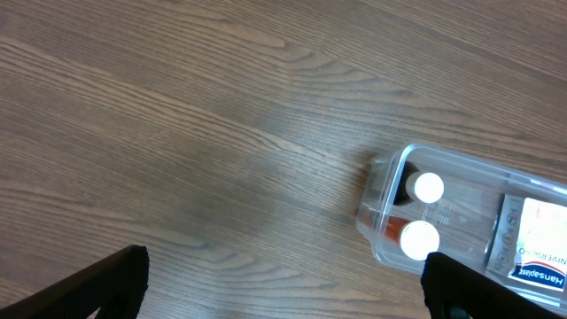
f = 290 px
Input: Find the depth of the container. Use centimeters.
Output: Roughly 40.2 cm.
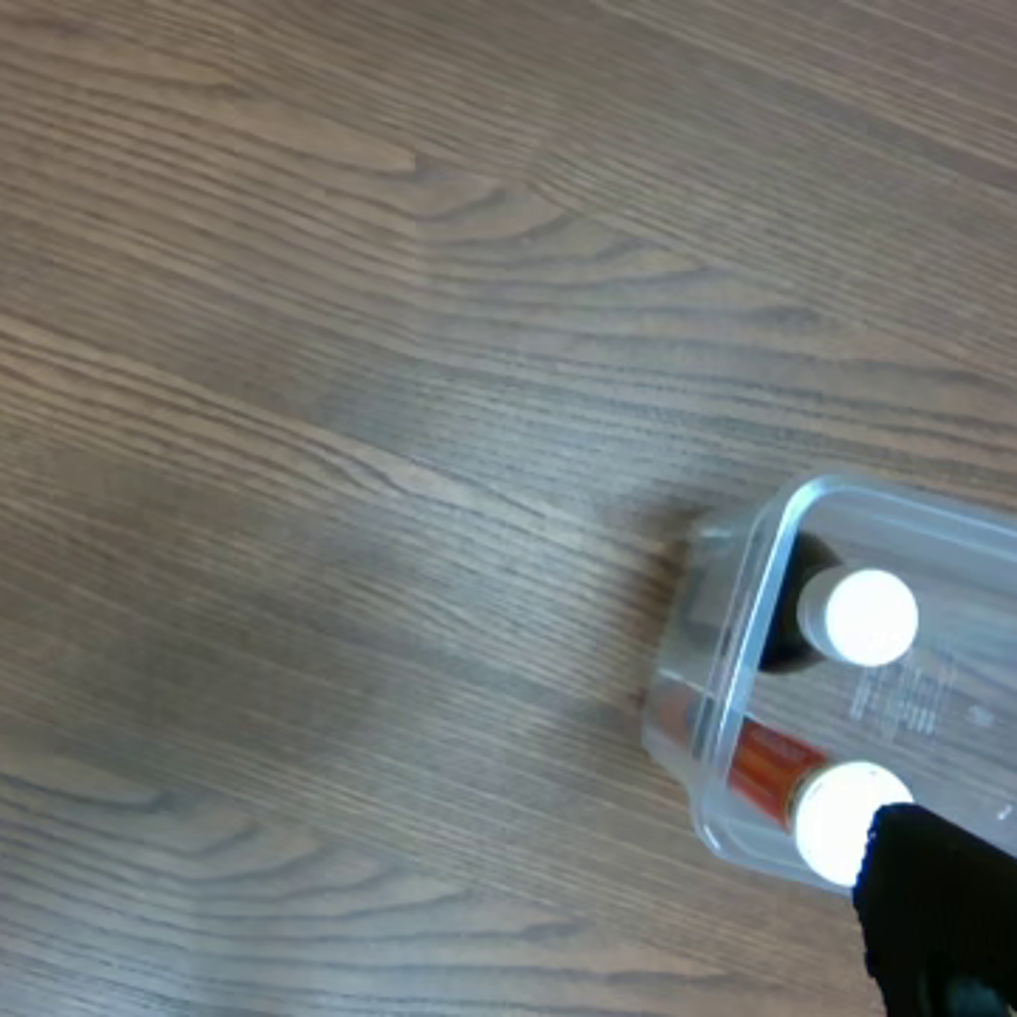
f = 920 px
Input: Find the depth of the white cap at 857,605. Use centimeters.
Output: Roughly 29.2 cm.
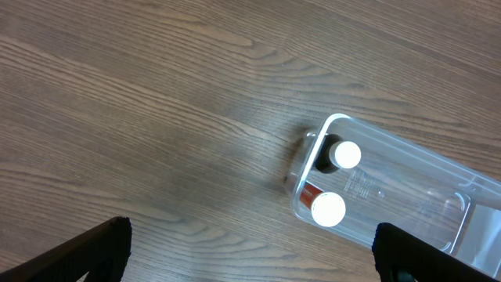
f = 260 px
Input: Find the depth of the container. Use centimeters.
Output: Roughly 40.2 cm.
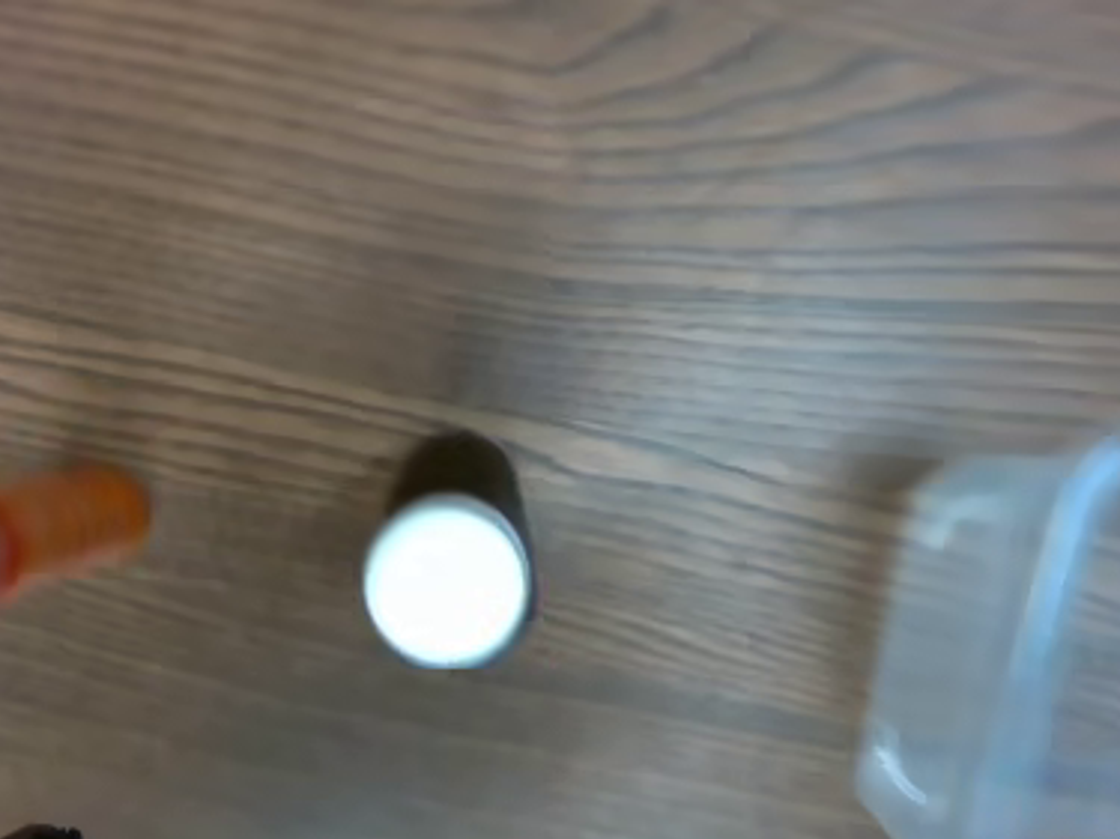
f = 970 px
Input: Find the depth of the white cap at 446,565. Use centimeters.
Output: Roughly 17.4 cm.
